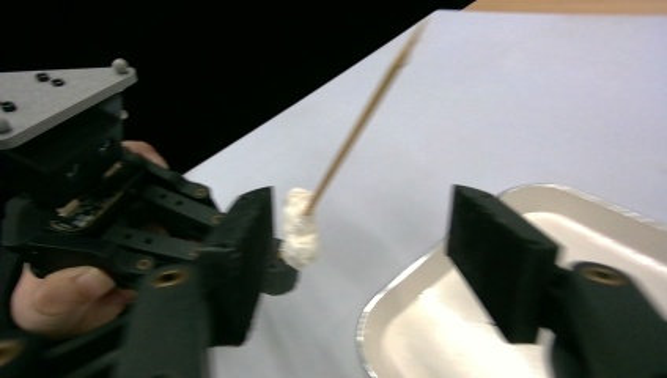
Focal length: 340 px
What's the depth to the spot at pixel (x=450, y=70)?
Options: 53.8 cm | 38.1 cm
=> 38.1 cm
What distance is the spot at pixel (x=244, y=238) from the camera at?
Options: 7.5 cm | 14.1 cm | 4.0 cm | 2.1 cm
=> 7.5 cm
How far is the spot at pixel (x=535, y=188) from me, looking through this camera?
Options: 40.5 cm | 20.6 cm | 157.2 cm | 79.8 cm
=> 20.6 cm
what is distance between the spot at pixel (x=590, y=96) and the spot at pixel (x=450, y=70)
Options: 7.2 cm | 63.5 cm | 30.8 cm | 14.9 cm
=> 14.9 cm
